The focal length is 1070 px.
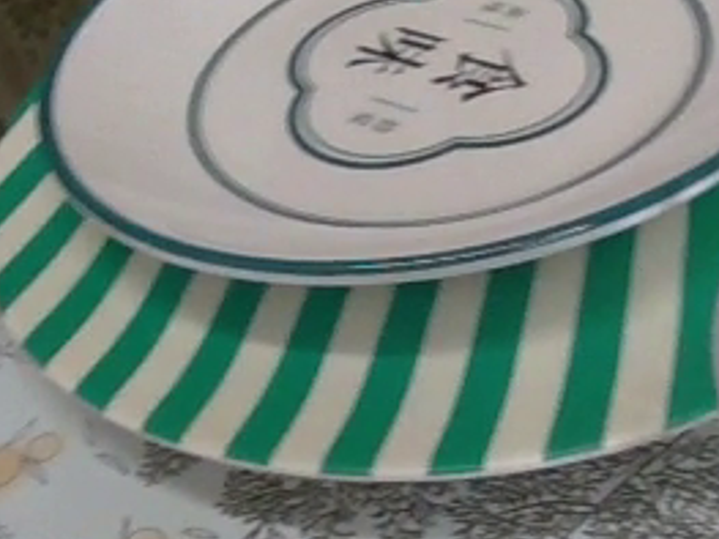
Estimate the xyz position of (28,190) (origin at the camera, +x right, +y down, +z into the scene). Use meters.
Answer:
(-0.087, -0.021, 0.281)

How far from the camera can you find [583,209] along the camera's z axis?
20.0cm

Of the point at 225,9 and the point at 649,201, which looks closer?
the point at 649,201

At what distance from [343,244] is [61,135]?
0.082 m

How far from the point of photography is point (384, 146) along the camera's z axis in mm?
255

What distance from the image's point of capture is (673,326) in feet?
0.667

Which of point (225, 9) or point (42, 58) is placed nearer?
point (225, 9)

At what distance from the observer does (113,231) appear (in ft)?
0.724

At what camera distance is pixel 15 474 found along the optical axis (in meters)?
0.241

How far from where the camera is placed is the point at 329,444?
0.642ft

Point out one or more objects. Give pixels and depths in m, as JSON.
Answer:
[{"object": "green-striped plate", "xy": [575, 346], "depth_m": 0.205}, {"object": "white plate", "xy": [452, 39], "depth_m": 0.283}]

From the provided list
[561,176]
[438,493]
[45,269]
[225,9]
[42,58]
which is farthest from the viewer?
[42,58]

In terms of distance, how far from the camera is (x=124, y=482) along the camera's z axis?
232mm

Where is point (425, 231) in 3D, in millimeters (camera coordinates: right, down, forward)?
(14, -8, 225)

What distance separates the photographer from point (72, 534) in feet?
0.737

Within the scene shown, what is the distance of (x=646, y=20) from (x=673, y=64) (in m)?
0.022

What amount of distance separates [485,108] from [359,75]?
39mm
